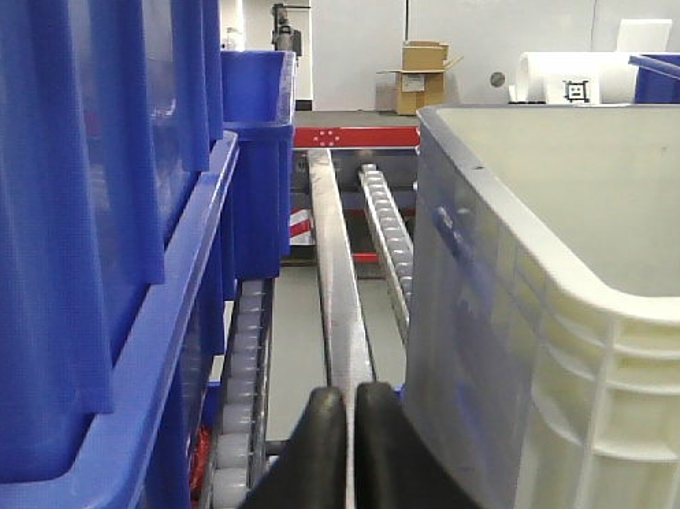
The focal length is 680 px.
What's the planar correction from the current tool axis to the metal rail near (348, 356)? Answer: 1 centimetre to the right / 19 centimetres down
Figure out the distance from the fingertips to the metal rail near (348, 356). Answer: approx. 42 centimetres
